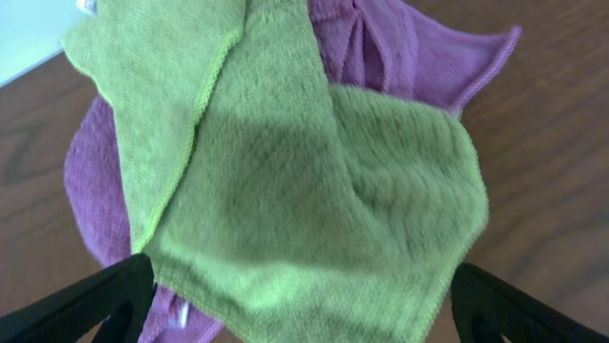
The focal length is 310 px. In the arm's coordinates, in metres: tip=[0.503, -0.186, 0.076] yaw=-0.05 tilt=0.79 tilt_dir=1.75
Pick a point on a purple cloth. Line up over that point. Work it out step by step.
Purple cloth: at (392, 52)
Where the gripper would land: (328, 281)
Gap right in the image ≈ 0.038 m
Gap up in the image ≈ 0.115 m
Image right, in the arm's axes = (cos(yaw), sin(yaw)) = (cos(-0.05), sin(-0.05)) = (0.999, -0.050)
Image up, in the arm's axes = (-sin(yaw), cos(yaw)) = (0.050, 0.999)
Move = gap right * image right + gap up * image up = 0.038 * (0.999, -0.050) + 0.115 * (0.050, 0.999) = (0.044, 0.113) m
New position = tip + move = (0.503, -0.186) + (0.044, 0.113) = (0.547, -0.073) m
Distance to move = sqrt(0.044^2 + 0.113^2) = 0.121 m
Already lined up (within 0.02 m)? 0.121 >= 0.02, so no
